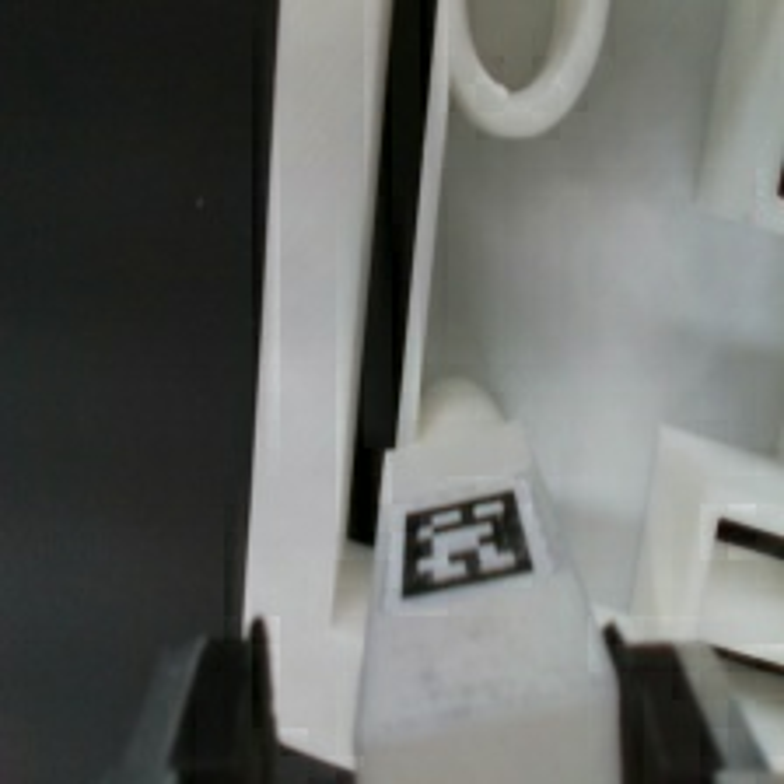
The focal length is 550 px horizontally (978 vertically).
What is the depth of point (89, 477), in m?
0.158
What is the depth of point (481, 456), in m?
0.112
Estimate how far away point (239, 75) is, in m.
0.141
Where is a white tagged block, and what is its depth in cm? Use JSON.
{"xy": [484, 659], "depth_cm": 6.9}
